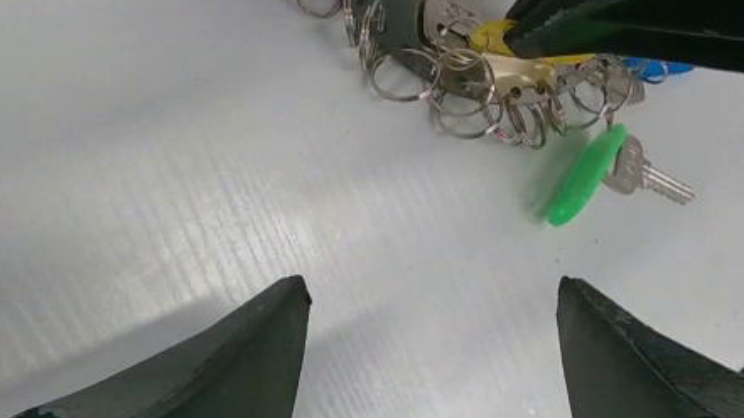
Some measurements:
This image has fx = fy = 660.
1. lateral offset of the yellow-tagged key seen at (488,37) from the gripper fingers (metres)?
right 0.019
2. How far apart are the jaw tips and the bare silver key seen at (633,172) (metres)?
0.146
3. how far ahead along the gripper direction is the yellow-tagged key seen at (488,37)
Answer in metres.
0.104
